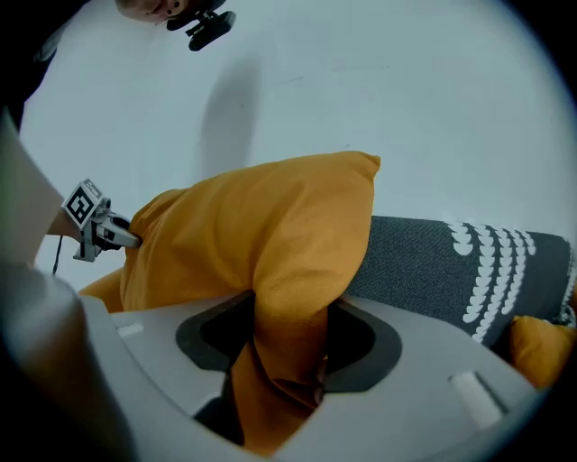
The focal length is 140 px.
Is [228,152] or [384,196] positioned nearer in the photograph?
[384,196]

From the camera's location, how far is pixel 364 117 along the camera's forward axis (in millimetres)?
180

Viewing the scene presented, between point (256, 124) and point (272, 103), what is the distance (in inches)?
2.31

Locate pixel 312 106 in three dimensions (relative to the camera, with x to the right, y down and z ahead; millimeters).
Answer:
(45, -230, 208)

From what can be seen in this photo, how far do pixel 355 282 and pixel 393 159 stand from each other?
21.7 centimetres

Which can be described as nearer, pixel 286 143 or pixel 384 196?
pixel 384 196

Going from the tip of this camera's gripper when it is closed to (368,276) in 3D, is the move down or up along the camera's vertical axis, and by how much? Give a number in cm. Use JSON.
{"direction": "down", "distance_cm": 2.5}

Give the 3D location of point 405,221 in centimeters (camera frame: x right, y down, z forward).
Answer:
(19.5, -0.9, 18.7)

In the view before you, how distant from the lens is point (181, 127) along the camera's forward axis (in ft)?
1.221

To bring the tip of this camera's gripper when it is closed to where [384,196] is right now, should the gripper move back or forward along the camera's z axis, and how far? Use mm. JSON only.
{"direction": "forward", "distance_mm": 101}

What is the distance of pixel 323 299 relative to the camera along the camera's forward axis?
0.070 m

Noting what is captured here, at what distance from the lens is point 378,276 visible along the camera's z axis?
182 millimetres

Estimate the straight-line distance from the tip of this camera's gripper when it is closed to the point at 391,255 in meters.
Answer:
0.178

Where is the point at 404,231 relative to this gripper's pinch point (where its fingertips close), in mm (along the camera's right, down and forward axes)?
(190, -45, 71)

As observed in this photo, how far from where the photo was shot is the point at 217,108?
0.289 metres

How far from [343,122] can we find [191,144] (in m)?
0.475

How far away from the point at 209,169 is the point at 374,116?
1.411 ft

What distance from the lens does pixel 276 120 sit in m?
0.243

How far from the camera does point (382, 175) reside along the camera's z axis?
0.199m

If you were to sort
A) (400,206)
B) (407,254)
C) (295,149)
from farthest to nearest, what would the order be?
(295,149), (400,206), (407,254)

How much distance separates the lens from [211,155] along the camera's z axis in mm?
343

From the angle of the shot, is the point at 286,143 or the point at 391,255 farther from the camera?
the point at 286,143

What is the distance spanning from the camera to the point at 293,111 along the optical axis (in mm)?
224

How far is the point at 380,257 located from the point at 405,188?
0.129 meters

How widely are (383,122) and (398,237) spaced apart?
0.196 metres

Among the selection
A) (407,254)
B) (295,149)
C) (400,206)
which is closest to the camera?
(407,254)

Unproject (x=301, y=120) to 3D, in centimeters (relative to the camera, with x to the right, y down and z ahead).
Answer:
(2.5, -20.7, 22.5)
